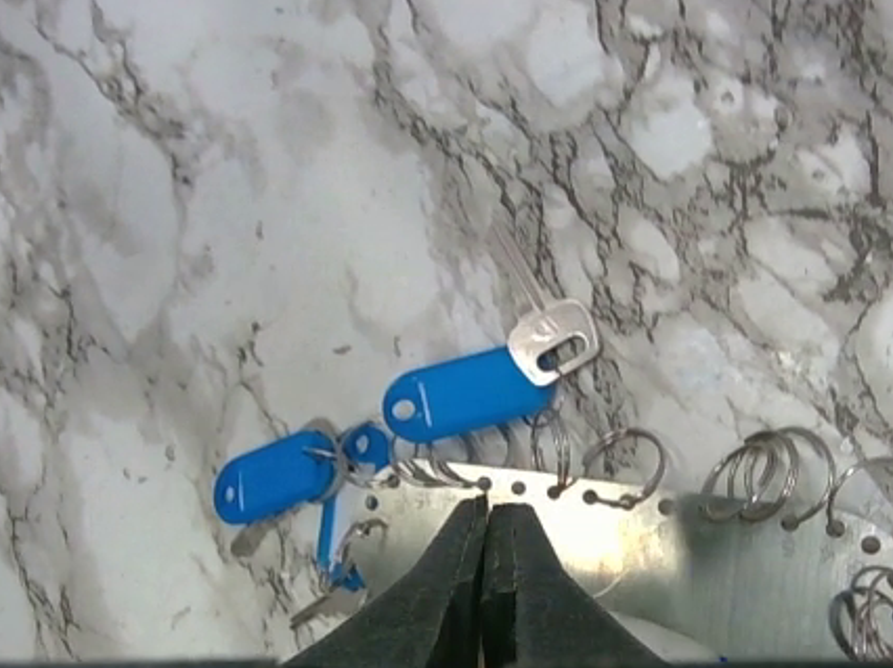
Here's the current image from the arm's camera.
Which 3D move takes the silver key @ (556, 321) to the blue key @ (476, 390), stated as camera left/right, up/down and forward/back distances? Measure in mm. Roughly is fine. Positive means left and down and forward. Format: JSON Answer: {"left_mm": 22, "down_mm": 20, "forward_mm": -4}
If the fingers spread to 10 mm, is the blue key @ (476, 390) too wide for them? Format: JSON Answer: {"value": true}
